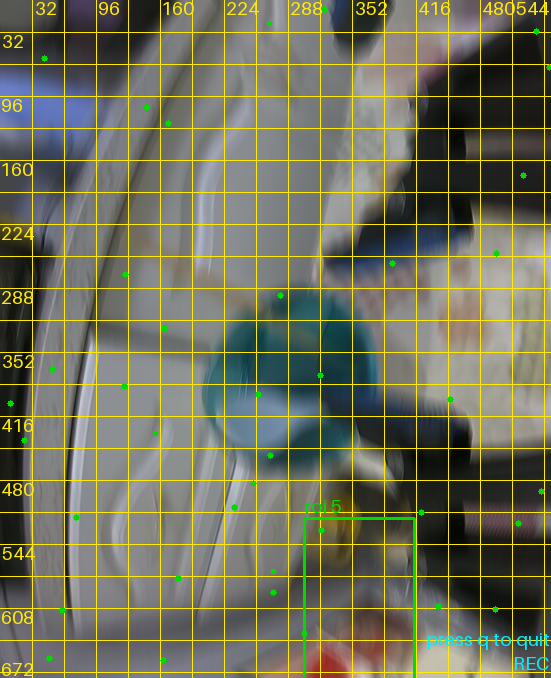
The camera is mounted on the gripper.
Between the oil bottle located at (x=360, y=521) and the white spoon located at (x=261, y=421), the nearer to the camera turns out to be the white spoon.
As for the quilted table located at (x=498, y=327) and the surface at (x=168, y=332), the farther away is the surface at (x=168, y=332).
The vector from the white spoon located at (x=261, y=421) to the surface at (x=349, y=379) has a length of 6.9 cm.
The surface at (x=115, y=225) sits 30.3 cm from the camera.
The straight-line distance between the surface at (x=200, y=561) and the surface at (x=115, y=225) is 47.0 cm.
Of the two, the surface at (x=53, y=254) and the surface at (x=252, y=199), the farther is the surface at (x=252, y=199).
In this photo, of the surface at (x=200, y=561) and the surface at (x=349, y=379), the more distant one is the surface at (x=200, y=561).
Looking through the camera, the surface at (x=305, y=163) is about 47.6 cm away.
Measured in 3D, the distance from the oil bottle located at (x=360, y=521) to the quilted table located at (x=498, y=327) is 40.9 cm.
